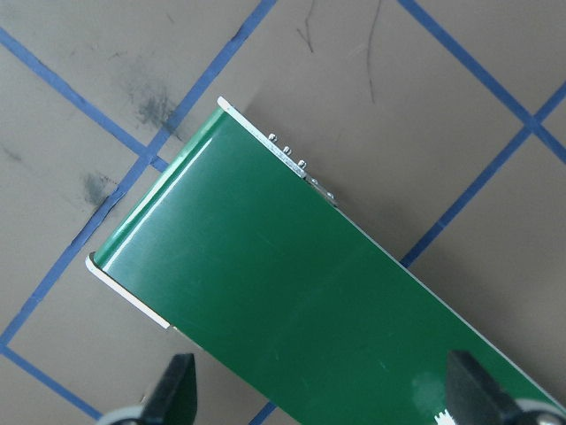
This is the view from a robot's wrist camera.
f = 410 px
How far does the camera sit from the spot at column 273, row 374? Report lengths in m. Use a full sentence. The estimated depth of the spot at column 273, row 374 from the camera is 0.322 m.
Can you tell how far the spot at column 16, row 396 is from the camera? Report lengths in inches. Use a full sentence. The z-distance from the camera to the spot at column 16, row 396 is 15.7 in.
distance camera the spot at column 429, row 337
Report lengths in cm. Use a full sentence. Measured from the camera, the spot at column 429, row 337 is 32.0 cm away.
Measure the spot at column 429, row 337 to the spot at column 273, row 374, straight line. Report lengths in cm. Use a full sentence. The spot at column 273, row 374 lies at a distance from the spot at column 429, row 337 of about 12.6 cm.
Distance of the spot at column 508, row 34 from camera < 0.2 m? No.
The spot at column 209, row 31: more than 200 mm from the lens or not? Yes.
